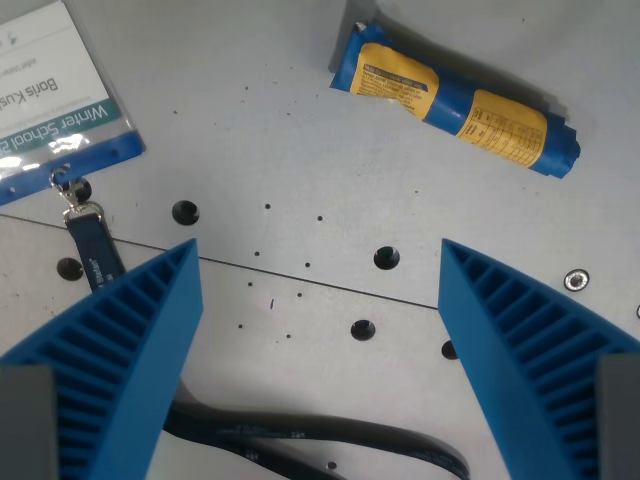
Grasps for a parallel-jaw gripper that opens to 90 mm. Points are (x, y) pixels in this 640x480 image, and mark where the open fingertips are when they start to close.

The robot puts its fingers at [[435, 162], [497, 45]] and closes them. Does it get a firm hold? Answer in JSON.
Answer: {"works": true}

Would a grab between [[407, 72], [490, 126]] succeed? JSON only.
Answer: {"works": false, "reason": "too_narrow"}

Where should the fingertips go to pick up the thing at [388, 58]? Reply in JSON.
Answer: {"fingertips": [[436, 143], [477, 59]]}

